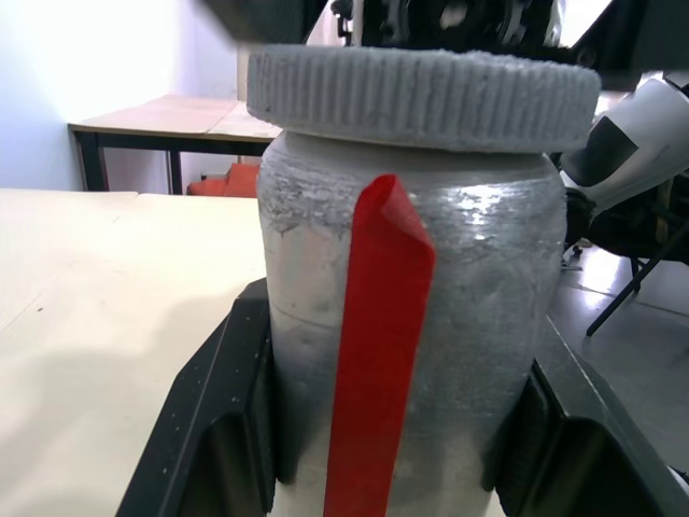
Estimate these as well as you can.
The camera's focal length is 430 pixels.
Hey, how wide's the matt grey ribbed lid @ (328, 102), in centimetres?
1.2cm wide.
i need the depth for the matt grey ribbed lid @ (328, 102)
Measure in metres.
Around 0.056m.
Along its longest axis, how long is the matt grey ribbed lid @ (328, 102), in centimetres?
I'd put the matt grey ribbed lid @ (328, 102) at 5.1cm.
